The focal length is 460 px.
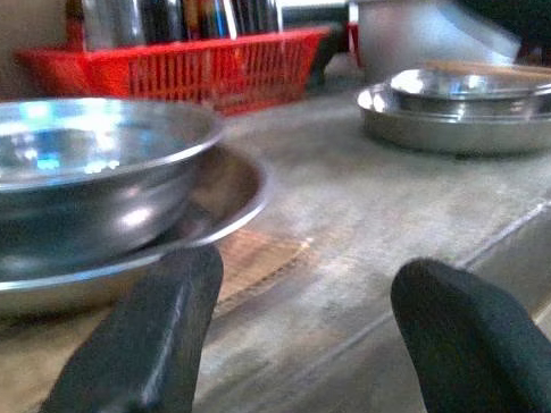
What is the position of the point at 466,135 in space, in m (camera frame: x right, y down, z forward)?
(0.134, -0.050, 0.325)

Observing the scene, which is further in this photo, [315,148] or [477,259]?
[315,148]

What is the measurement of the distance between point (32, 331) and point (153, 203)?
2.40 inches

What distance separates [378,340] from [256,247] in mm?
64

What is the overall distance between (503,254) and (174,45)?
0.35 m

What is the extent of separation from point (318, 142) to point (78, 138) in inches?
8.22

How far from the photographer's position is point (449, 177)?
0.31m

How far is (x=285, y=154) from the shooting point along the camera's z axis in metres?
0.37

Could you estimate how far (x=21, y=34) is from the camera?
21.88 inches

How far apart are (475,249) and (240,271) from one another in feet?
0.38

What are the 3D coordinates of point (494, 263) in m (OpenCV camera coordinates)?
(0.107, 0.028, 0.224)

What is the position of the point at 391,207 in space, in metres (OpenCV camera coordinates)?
(0.067, 0.000, 0.266)

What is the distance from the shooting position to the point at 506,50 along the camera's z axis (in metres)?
0.56

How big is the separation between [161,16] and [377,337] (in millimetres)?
430

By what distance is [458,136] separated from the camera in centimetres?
32.7

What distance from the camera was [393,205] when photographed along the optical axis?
0.27 metres

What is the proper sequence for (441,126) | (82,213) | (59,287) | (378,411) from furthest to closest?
(441,126)
(378,411)
(82,213)
(59,287)

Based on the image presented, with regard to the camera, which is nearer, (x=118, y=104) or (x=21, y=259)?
(x=21, y=259)

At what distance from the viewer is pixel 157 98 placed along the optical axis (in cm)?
46.0

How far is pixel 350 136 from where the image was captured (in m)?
0.41

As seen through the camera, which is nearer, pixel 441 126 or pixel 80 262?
pixel 80 262

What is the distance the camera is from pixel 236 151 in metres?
0.25

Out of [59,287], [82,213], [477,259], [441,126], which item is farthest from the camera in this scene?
[441,126]
